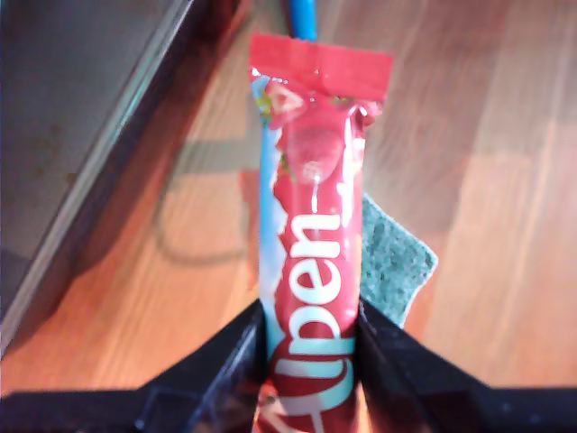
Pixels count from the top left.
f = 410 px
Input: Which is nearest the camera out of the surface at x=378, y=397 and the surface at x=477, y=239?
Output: The surface at x=378, y=397
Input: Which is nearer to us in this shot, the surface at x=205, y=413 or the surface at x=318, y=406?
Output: The surface at x=205, y=413
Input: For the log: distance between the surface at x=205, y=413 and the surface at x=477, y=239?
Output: Approximately 17.3 cm
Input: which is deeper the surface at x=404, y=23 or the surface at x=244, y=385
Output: The surface at x=404, y=23
